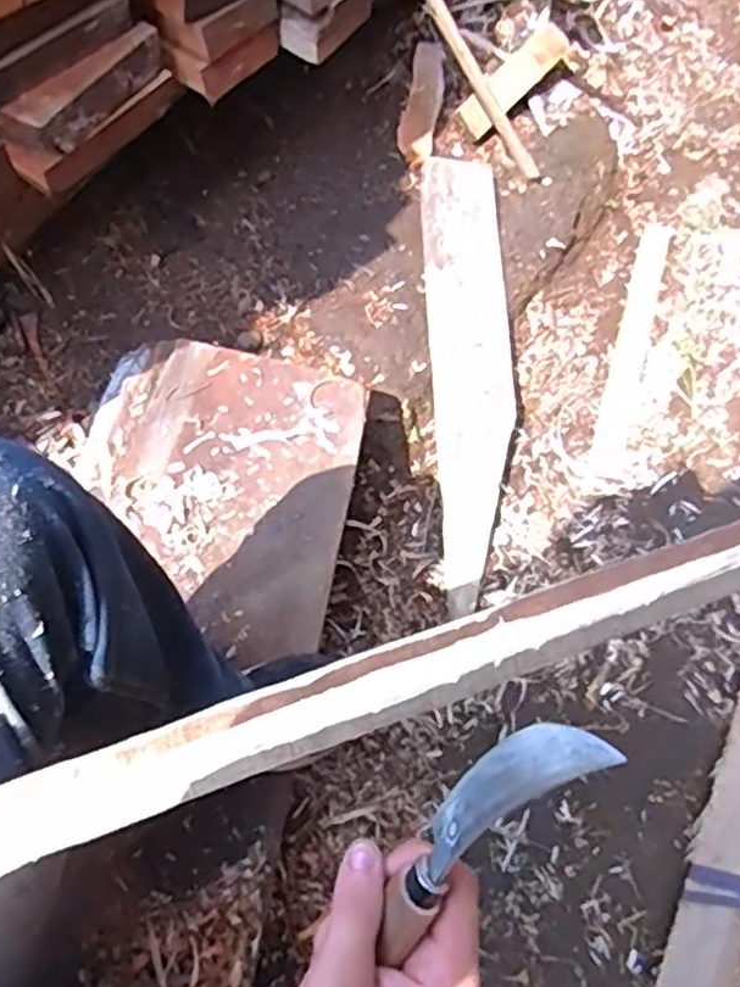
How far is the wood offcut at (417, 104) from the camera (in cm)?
124.4
